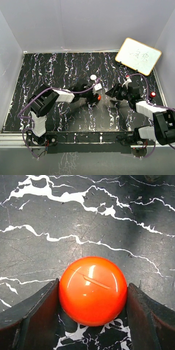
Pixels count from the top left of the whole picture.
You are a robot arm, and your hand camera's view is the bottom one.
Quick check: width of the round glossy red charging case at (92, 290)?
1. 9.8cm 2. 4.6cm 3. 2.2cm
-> 2
